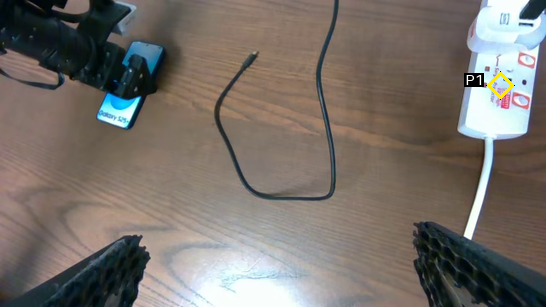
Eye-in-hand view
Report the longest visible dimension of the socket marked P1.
10.4 cm
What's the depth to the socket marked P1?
32.7 cm
